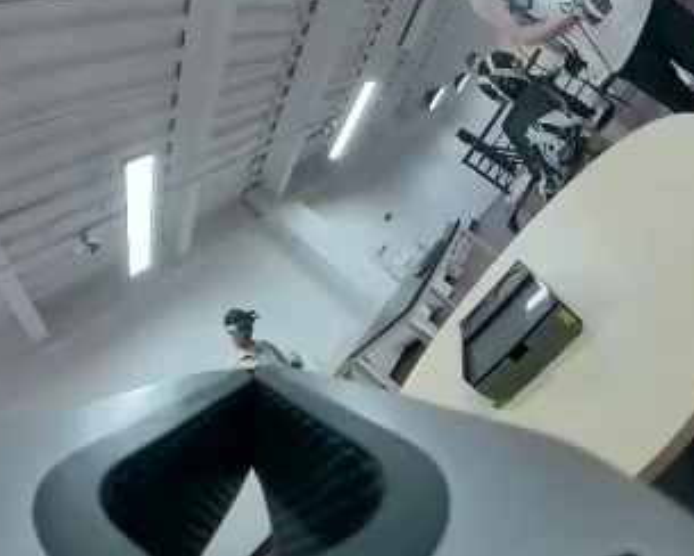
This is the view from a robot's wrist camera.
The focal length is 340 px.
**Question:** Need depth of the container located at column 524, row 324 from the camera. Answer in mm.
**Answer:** 584 mm or so.

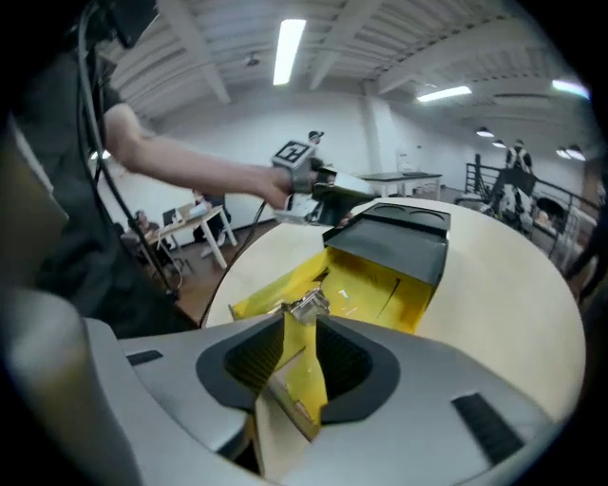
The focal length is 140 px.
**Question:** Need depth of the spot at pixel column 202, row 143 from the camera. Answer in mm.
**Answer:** 2112 mm or so.

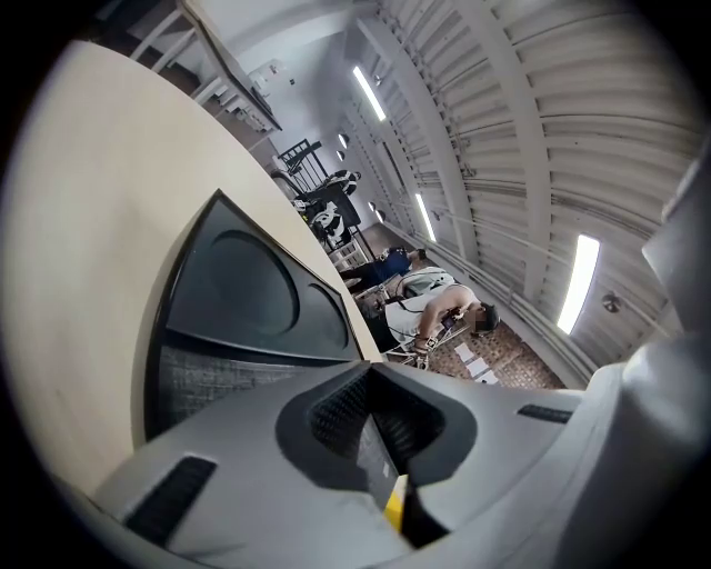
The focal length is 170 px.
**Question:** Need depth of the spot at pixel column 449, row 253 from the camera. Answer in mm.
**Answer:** 3669 mm or so.

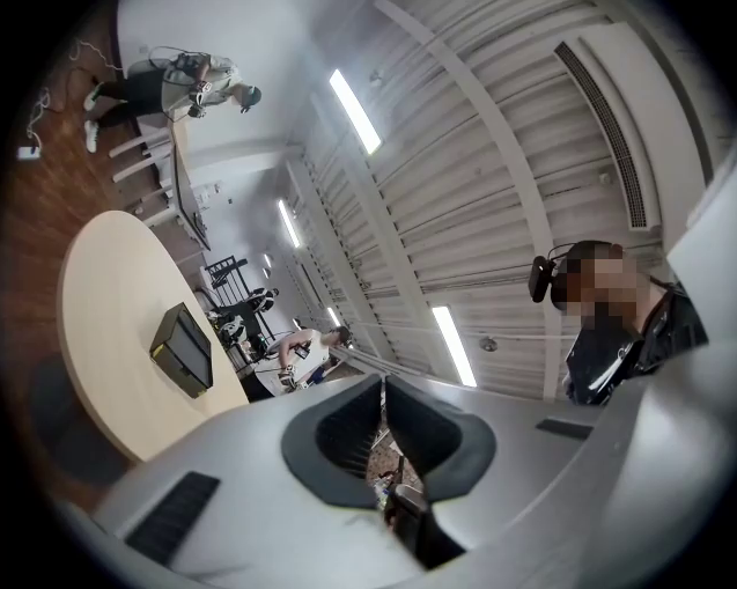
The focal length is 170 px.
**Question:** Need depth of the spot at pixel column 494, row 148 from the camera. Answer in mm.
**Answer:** 975 mm or so.

